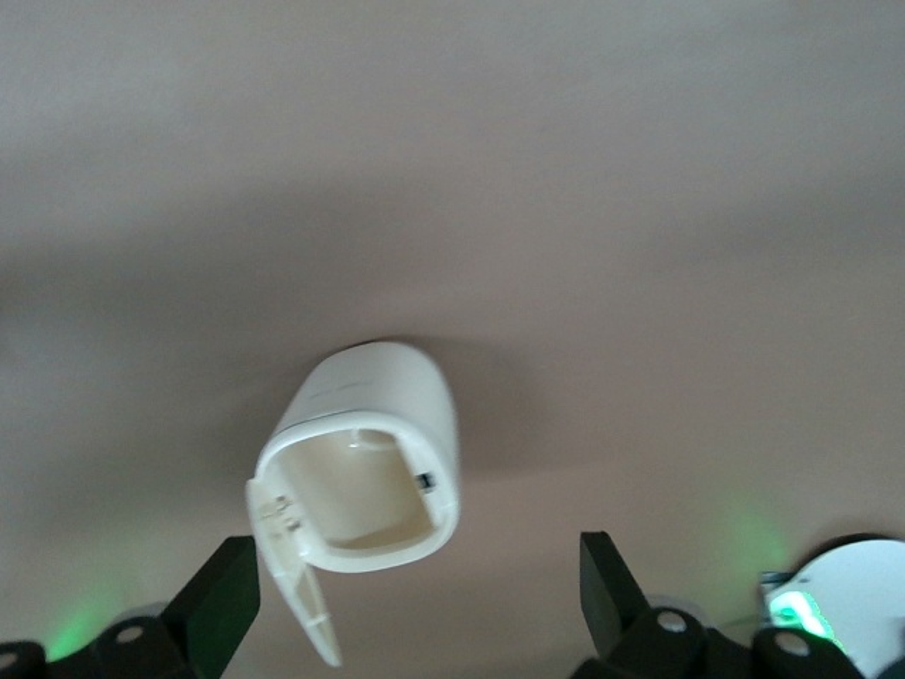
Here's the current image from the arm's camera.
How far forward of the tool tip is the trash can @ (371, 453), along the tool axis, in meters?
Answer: 0.271 m
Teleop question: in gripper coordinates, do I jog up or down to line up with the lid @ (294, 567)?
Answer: Down
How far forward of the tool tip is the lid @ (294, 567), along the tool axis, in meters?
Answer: 0.235 m
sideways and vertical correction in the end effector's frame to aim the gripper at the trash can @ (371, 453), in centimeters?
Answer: 6.1 cm to the left / 7.2 cm down
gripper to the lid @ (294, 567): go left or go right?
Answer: Left
